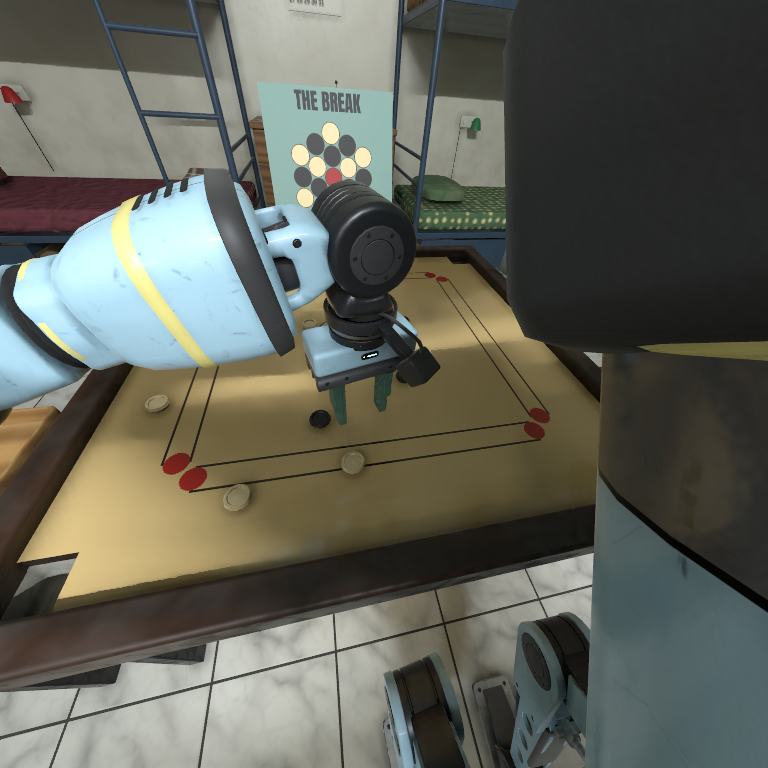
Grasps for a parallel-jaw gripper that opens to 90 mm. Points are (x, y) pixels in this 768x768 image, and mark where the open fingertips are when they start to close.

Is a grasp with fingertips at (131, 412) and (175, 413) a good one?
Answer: No

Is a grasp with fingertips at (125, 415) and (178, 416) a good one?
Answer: No

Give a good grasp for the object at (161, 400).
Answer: [[137, 400], [179, 410]]

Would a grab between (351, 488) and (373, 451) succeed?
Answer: No

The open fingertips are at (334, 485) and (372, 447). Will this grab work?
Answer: Yes

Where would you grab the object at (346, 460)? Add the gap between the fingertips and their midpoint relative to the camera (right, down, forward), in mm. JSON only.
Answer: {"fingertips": [[332, 465], [373, 463]], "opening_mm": 53, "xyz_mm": [-39, 103, 372]}

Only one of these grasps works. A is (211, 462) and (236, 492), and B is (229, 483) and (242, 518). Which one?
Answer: B

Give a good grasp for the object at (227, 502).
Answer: [[235, 474], [241, 526]]

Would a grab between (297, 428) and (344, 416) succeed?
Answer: Yes

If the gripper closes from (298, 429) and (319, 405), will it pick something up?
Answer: No

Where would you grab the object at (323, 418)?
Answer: [[315, 437], [326, 406]]

